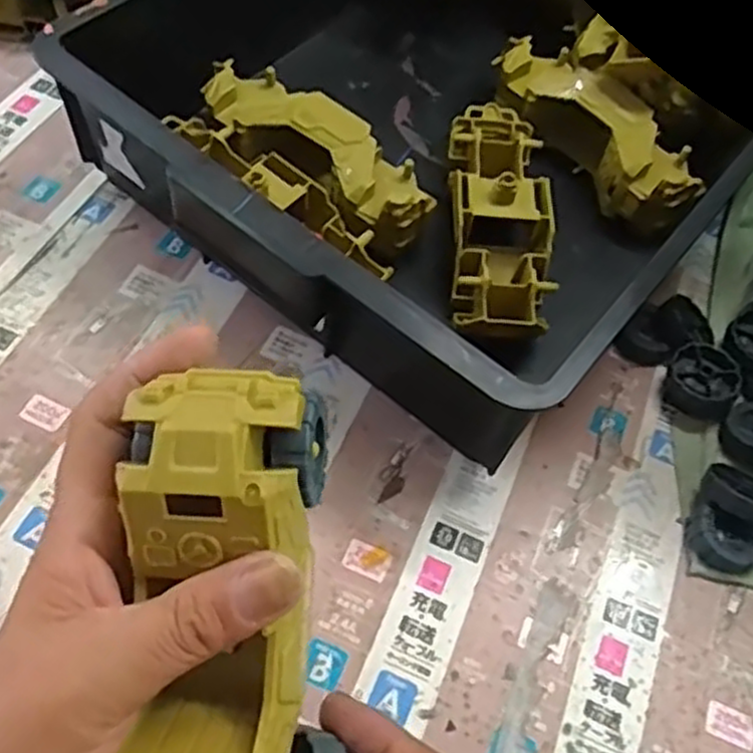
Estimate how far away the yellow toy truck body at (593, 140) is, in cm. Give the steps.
Opposite edges: (507, 43), (682, 217)
True size ~ 16.9 cm
Apparent size = sqrt((682 - 507)**2 + (217 - 43)**2) = 247 px
Focal length ~ 760 px
Distance = focal length * true size / apparent size = 760 * 16.9 / 247 = 52.0 cm
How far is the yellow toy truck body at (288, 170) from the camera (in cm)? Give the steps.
Opposite edges: (203, 86), (418, 234)
True size ~ 16.2 cm
Apparent size = sqrt((418 - 203)**2 + (234 - 86)**2) = 261 px
Distance = focal length * true size / apparent size = 760 * 16.2 / 261 = 47.2 cm
